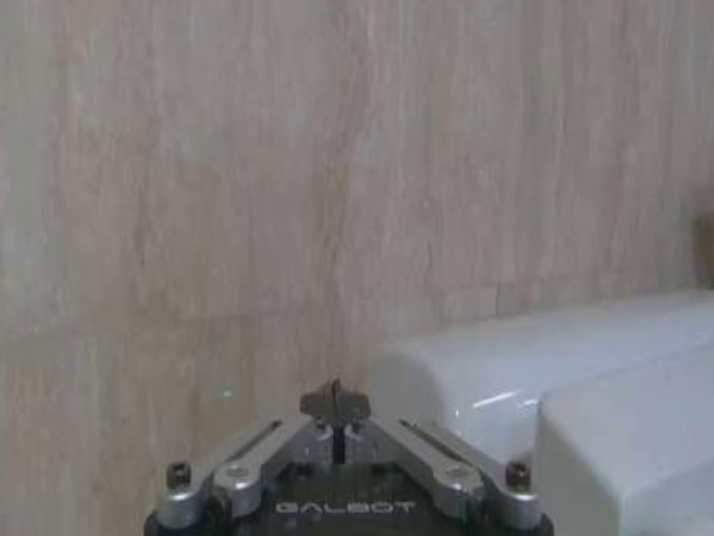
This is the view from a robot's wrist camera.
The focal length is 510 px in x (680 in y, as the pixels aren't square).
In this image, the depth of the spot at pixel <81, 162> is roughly 38 centimetres.
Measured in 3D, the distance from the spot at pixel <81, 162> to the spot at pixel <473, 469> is 36 centimetres.
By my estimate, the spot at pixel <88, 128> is 38 centimetres from the camera.
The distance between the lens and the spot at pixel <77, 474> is 40 centimetres.
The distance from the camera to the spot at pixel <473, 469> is 14 centimetres.
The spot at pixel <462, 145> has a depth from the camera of 56 centimetres.
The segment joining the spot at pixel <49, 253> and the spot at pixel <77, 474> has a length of 14 centimetres.
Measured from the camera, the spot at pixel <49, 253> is 38 centimetres away.
